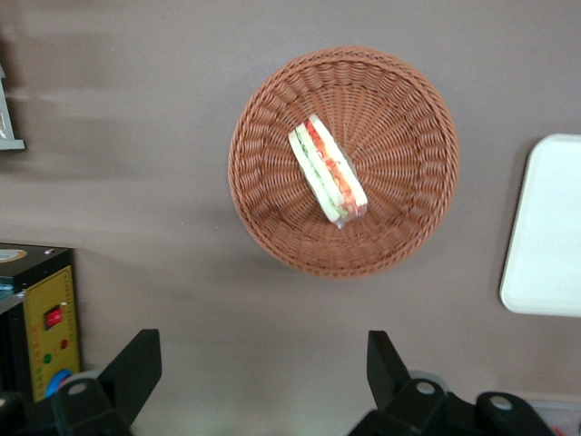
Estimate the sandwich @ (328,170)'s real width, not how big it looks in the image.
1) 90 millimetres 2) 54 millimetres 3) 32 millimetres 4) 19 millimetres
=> 2
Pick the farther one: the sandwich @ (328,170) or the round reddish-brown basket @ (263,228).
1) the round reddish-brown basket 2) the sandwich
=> 1
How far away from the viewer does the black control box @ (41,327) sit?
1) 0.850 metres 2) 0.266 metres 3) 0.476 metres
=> 3
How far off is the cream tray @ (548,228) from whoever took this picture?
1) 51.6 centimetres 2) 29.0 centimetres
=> 1
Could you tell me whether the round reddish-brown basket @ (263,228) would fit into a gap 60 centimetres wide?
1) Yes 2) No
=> 1
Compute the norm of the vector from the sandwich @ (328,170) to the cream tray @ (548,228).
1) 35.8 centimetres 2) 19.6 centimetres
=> 1
